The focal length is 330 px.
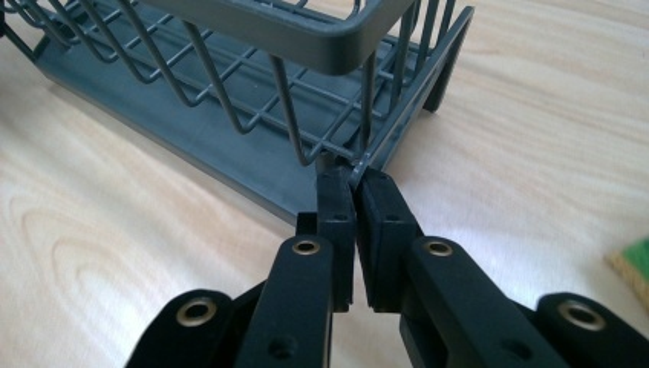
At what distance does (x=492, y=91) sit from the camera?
0.596 feet

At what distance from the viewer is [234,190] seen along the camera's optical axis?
0.168m

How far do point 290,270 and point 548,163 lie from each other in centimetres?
15.2

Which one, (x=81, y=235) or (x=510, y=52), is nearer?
(x=81, y=235)

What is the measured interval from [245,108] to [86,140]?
10.8cm

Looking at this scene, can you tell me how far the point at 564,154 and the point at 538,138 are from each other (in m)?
0.013

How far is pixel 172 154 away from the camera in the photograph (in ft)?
0.597

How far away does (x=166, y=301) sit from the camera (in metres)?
0.146

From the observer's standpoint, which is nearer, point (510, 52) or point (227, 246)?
point (227, 246)

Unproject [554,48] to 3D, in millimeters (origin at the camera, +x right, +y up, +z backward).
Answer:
(135, 79, -192)

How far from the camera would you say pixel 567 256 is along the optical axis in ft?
0.455

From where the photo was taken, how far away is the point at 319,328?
0.164 feet

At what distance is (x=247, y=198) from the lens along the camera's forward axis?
151mm

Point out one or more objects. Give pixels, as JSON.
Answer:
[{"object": "basket", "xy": [306, 29]}]

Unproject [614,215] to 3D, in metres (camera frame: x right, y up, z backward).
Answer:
(0.127, -0.014, -0.145)

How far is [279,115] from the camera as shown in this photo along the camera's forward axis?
0.158m

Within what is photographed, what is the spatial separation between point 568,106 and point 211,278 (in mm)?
198
